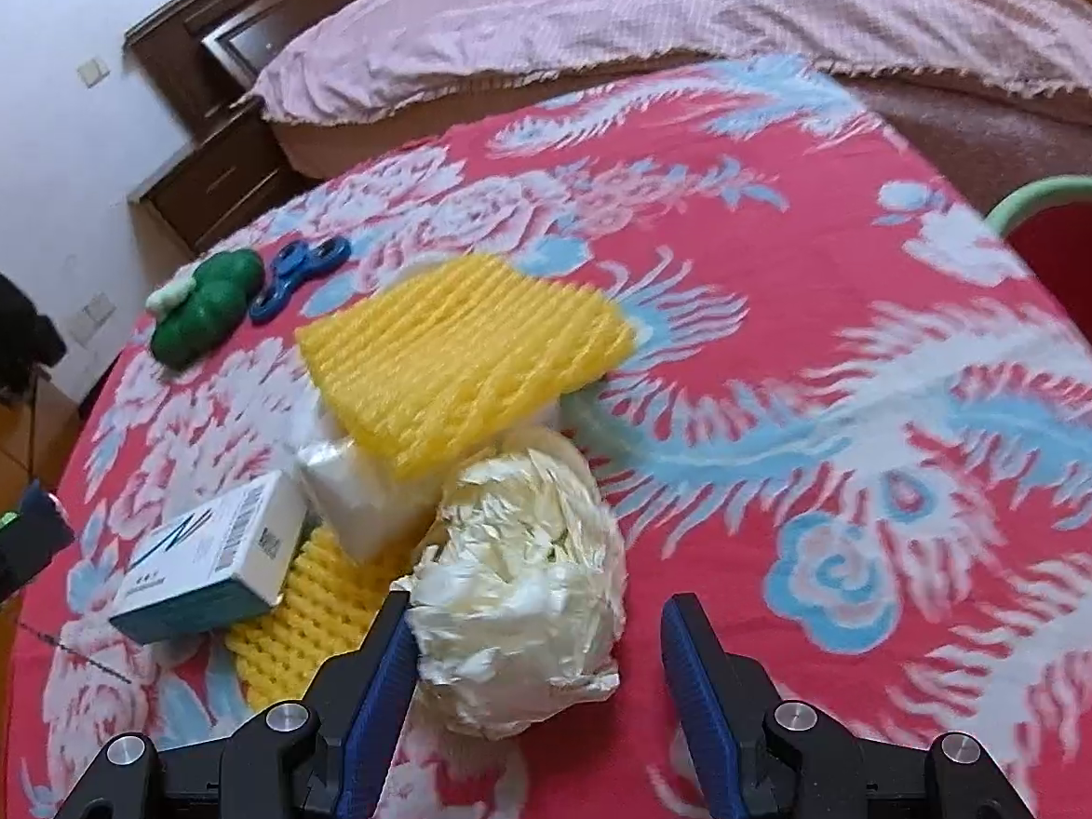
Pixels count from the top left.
Would you say the crumpled cream plastic bag seen at (x=519, y=589) is wider than 4 inches? No.
distance camera the crumpled cream plastic bag seen at (x=519, y=589) 4.3 inches.
